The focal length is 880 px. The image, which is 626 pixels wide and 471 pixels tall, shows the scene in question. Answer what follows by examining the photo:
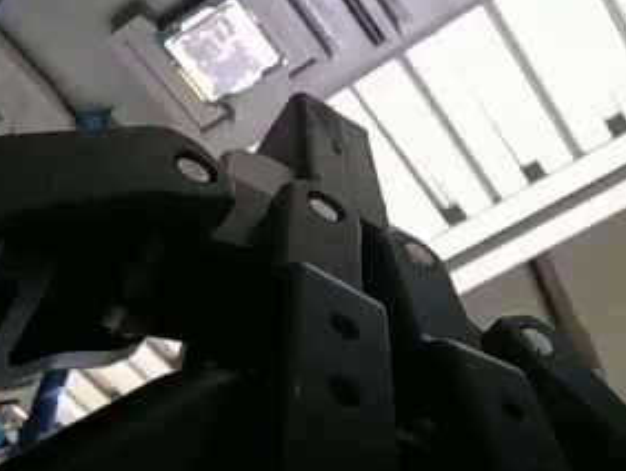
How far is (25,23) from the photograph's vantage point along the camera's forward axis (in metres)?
0.33

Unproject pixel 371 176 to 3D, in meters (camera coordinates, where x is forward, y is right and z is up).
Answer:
(0.142, 0.009, 0.010)

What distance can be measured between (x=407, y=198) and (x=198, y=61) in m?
0.12

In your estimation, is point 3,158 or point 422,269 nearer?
point 3,158

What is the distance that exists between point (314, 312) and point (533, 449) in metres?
0.03

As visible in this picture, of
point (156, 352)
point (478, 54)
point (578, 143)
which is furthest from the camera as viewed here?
point (156, 352)

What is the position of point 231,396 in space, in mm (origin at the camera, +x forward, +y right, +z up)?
(87, -8, -16)

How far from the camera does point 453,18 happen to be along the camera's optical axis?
33.3 cm

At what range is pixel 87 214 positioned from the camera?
9.4cm

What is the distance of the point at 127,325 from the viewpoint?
106 mm

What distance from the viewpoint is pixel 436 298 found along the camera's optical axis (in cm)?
11.4

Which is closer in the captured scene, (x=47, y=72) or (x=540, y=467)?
(x=540, y=467)

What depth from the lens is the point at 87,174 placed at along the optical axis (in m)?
0.10

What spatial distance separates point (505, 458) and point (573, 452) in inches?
0.91

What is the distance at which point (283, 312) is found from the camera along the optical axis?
0.09 m

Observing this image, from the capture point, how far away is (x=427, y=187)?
15.31 inches

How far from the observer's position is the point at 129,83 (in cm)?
34.3

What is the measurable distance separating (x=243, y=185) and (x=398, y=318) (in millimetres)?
29

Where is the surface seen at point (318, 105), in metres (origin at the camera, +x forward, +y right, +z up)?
(0.155, 0.001, 0.023)

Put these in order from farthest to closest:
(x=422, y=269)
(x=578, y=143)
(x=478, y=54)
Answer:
(x=578, y=143), (x=478, y=54), (x=422, y=269)

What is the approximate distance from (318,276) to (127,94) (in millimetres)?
267

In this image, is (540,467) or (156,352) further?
(156,352)

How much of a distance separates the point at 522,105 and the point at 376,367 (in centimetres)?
29.7
